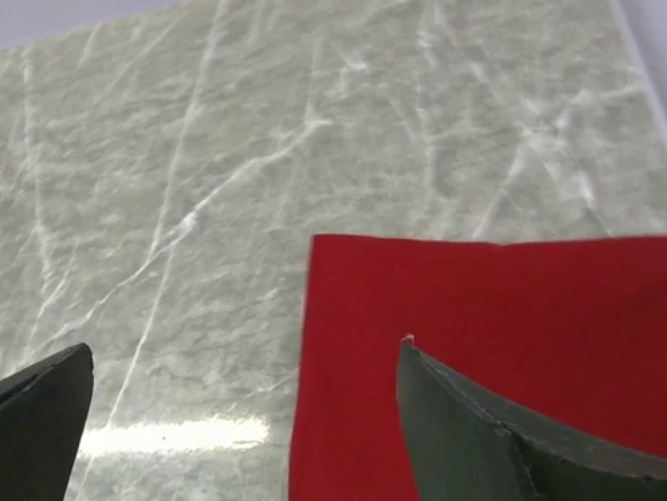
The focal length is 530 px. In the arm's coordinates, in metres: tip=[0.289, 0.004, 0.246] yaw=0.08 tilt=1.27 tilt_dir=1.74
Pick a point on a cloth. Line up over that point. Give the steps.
Cloth: pixel (564, 327)
Spot straight below the gripper: (344, 443)
Gap right in the picture: about 0.145 m
Gap up in the picture: about 0.070 m
Picture right, in the arm's axes = (cos(yaw), sin(yaw)) = (cos(0.08), sin(0.08)) = (0.997, 0.080)
Picture up, in the arm's axes = (-sin(yaw), cos(yaw)) = (-0.080, 0.997)
Move = gap right * picture right + gap up * picture up = 0.145 * (0.997, 0.080) + 0.070 * (-0.080, 0.997) = (0.139, 0.081) m
Target = tip + move = (0.289, 0.004) + (0.139, 0.081) = (0.428, 0.085) m
Distance to move = sqrt(0.139^2 + 0.081^2) = 0.161 m
Lined up already (within 0.02 m)? 0.161 >= 0.02, so no
